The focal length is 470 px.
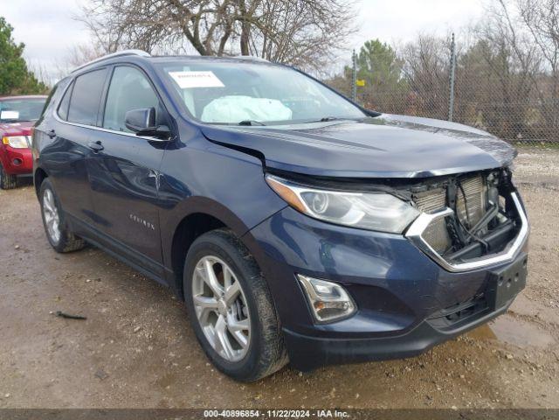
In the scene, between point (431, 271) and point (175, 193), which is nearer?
point (431, 271)

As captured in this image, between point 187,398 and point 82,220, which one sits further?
point 82,220

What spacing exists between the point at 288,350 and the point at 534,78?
1098 centimetres

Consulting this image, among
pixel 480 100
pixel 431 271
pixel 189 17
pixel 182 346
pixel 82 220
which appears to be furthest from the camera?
pixel 189 17

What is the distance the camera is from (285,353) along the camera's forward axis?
7.60ft

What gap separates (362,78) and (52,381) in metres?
11.1

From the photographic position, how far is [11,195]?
26.0ft

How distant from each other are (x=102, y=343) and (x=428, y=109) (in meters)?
9.98

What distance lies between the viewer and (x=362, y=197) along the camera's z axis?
2.00m

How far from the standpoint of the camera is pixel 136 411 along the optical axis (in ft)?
7.65

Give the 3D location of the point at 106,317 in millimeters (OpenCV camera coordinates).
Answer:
(-1226, 760, 3330)

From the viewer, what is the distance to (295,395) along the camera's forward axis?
240cm

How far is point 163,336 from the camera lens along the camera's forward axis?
3033 millimetres

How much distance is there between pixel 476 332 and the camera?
291cm

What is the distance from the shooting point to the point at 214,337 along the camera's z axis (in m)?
2.60

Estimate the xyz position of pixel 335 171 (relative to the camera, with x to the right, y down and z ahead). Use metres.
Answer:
(0.24, -0.16, 1.99)

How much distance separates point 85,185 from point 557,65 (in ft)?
36.4

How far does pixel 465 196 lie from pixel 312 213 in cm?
86

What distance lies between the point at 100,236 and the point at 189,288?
133cm

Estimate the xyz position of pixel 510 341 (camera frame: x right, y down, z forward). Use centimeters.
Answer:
(139, 79, 282)

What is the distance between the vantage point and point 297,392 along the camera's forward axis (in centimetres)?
242

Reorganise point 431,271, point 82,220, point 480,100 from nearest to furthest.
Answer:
point 431,271
point 82,220
point 480,100

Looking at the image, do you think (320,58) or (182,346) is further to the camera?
(320,58)
